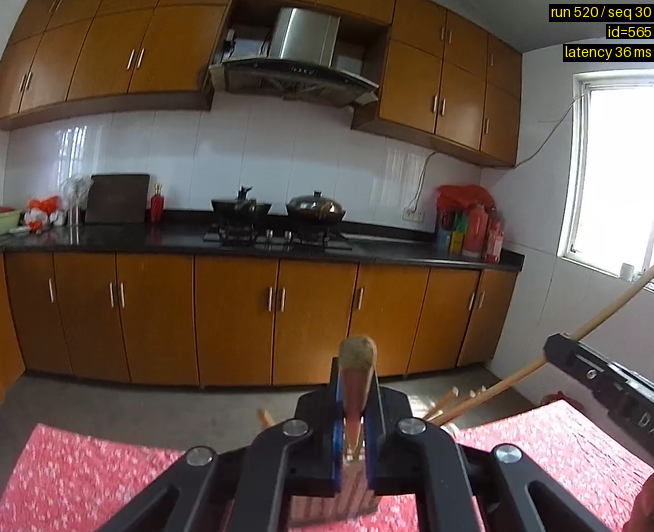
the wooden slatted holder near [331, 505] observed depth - 0.3 metres
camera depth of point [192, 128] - 1.6 metres
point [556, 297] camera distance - 1.5 metres
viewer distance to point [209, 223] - 1.7 metres
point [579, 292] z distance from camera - 1.3 metres
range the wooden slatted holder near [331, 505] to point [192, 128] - 1.9 metres
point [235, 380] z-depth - 1.4 metres
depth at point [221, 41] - 1.3 metres
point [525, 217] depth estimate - 1.8 metres
